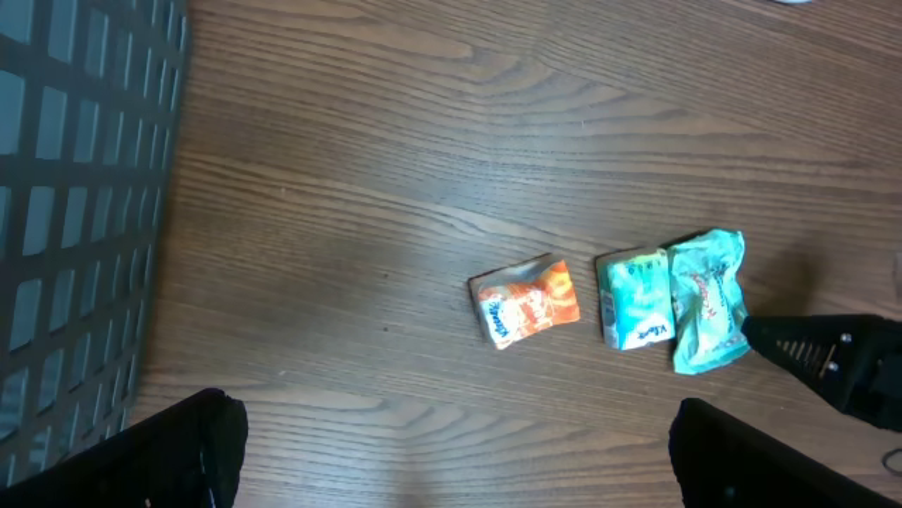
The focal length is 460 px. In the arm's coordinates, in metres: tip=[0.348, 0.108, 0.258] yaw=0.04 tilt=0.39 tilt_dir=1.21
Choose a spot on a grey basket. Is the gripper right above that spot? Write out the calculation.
Grey basket: pixel (92, 51)
Where the gripper would land: (398, 263)
Error right in the image ~ -0.131 m
Error up in the image ~ 0.105 m
Image right, in the arm's axes = (cos(yaw), sin(yaw)) = (cos(0.04), sin(0.04)) = (0.999, 0.040)
Image up, in the arm's axes = (-sin(yaw), cos(yaw)) = (-0.040, 0.999)
Move = error right * image right + error up * image up = -0.131 * (0.999, 0.040) + 0.105 * (-0.040, 0.999) = (-0.135, 0.100) m
Target = tip + move = (0.348, 0.108) + (-0.135, 0.100) = (0.213, 0.208) m
Length of the move = sqrt((-0.135)**2 + 0.100**2) = 0.168 m
Lined up (within 0.02 m)? 0.168 >= 0.02, so no
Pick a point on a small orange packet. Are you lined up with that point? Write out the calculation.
Small orange packet: pixel (524, 294)
Where the gripper would land: (398, 263)
Error right in the image ~ 0.091 m
Error up in the image ~ -0.019 m
Image right, in the arm's axes = (cos(yaw), sin(yaw)) = (cos(0.04), sin(0.04)) = (0.999, 0.040)
Image up, in the arm's axes = (-sin(yaw), cos(yaw)) = (-0.040, 0.999)
Move = error right * image right + error up * image up = 0.091 * (0.999, 0.040) + (-0.019) * (-0.040, 0.999) = (0.092, -0.015) m
Target = tip + move = (0.348, 0.108) + (0.092, -0.015) = (0.440, 0.093) m
Length of the move = sqrt(0.092**2 + (-0.015)**2) = 0.093 m
Lined up (within 0.02 m)? 0.093 >= 0.02, so no
